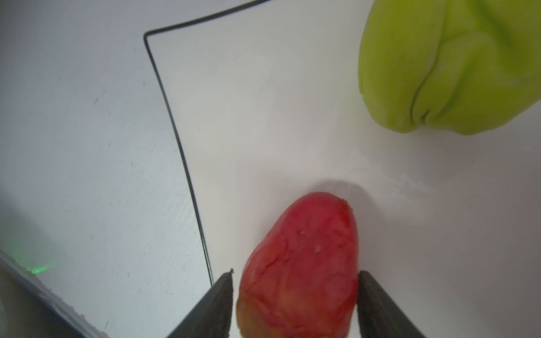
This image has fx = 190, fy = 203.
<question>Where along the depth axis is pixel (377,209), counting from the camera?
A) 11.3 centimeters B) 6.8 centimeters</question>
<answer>A</answer>
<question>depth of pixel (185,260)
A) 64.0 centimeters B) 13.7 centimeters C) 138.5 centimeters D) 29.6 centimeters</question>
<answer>B</answer>
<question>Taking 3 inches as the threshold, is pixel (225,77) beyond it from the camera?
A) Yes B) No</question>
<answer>A</answer>
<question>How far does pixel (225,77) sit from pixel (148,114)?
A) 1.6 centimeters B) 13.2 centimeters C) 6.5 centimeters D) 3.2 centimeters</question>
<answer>C</answer>
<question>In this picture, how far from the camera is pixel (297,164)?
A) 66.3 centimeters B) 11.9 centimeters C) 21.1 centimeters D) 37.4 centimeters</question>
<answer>B</answer>
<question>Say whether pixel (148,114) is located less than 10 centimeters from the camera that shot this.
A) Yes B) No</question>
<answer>B</answer>
